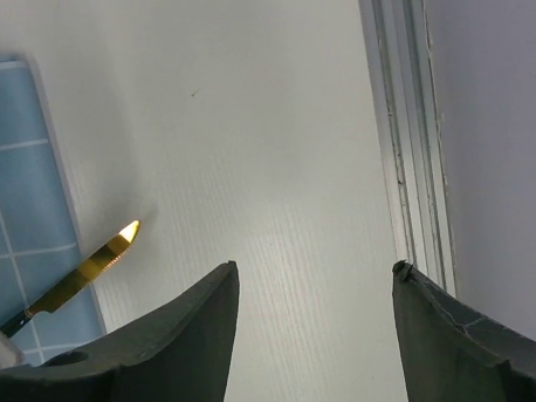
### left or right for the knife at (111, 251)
left

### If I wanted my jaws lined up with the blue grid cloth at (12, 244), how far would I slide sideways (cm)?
left: 24.1

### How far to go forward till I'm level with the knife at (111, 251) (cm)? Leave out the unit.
13.0

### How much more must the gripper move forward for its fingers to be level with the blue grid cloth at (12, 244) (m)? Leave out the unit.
0.129

